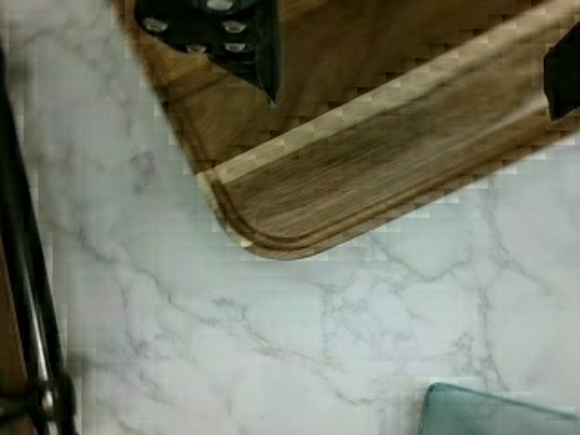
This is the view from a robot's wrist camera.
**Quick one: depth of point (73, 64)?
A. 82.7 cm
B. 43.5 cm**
B

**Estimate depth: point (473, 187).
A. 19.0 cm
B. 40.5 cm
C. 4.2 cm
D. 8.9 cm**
B

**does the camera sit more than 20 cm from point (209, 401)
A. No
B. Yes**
B

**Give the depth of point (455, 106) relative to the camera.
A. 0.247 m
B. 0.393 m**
B

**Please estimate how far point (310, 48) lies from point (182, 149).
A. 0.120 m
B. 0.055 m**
A

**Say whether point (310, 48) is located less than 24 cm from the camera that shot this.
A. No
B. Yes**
A

